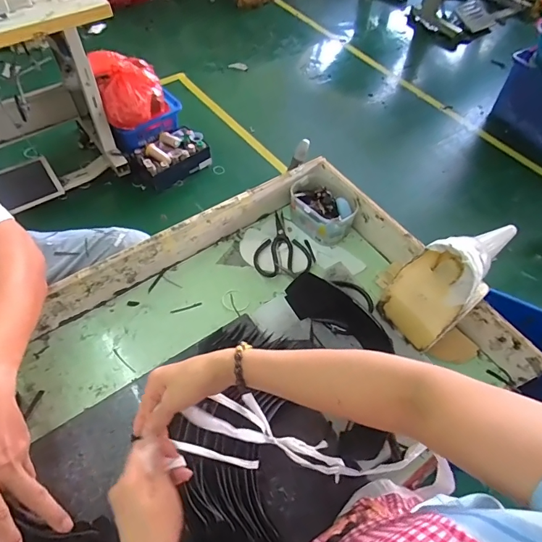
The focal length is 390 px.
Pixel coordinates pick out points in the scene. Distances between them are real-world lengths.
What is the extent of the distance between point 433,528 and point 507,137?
222.8cm

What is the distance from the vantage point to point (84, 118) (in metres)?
1.832

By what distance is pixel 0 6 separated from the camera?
1199 mm

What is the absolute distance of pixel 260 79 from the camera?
2.428 meters

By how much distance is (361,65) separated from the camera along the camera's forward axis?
2.256 meters

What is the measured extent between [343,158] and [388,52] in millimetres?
722

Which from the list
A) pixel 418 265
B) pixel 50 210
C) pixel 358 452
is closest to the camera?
pixel 358 452

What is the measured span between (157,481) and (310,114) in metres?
2.419

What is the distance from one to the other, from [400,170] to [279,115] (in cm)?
88.2

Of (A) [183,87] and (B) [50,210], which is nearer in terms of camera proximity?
(B) [50,210]

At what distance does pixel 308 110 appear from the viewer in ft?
8.045

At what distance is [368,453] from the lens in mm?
499

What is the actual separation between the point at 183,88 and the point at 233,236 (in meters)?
1.820

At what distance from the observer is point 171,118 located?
1814 millimetres

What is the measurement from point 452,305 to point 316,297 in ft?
0.680

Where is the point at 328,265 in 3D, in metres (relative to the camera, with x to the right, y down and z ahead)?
(0.113, -0.012, 0.778)

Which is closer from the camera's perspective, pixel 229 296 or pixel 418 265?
pixel 418 265

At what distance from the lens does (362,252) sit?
0.773 meters

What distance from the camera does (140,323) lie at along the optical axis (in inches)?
26.88

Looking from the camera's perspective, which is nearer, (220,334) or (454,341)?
(220,334)

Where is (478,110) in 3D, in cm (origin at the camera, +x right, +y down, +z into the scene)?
(109.4, -84.7, 206.7)

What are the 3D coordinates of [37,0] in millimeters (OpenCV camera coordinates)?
(-748, -866, 1256)

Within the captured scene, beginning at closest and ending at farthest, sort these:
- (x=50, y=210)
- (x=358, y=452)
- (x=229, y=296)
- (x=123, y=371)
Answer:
1. (x=358, y=452)
2. (x=123, y=371)
3. (x=229, y=296)
4. (x=50, y=210)
